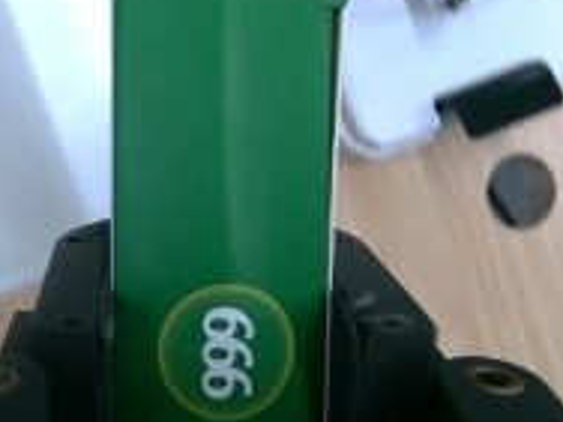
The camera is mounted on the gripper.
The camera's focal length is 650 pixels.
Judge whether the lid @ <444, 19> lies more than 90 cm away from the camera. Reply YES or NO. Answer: NO
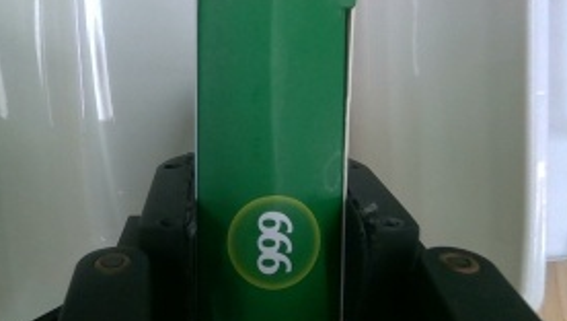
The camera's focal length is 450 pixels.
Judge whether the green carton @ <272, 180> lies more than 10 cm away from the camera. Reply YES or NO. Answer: NO
